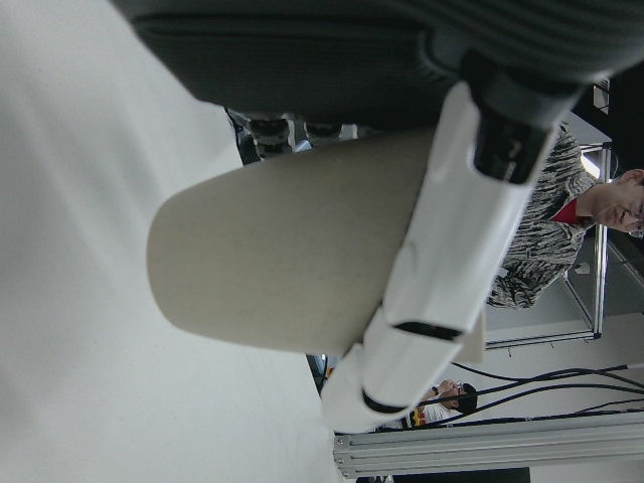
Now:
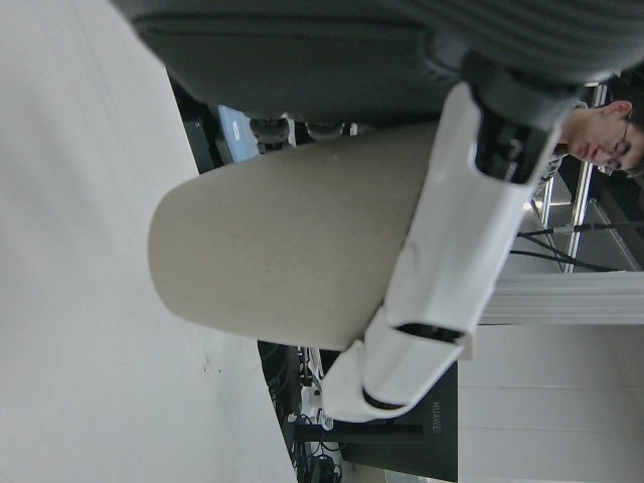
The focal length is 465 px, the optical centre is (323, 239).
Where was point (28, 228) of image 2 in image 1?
out of view
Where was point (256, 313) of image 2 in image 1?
moved
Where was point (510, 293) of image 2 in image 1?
[605, 438]
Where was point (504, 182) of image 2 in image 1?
on the gripper
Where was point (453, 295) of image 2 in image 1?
moved
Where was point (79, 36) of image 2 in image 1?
hidden
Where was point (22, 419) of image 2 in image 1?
out of view
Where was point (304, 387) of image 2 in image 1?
out of view
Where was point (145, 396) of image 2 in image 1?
out of view
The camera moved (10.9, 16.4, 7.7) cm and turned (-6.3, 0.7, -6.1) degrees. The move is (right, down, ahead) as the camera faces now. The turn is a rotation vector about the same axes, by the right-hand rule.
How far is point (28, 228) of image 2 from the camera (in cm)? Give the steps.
In image 1: out of view, so can't triangulate
Estimated depth ≈ 32.1 cm
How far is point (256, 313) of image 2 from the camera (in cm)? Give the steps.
In image 1: it moved, so can't triangulate
Estimated depth ≈ 12.2 cm
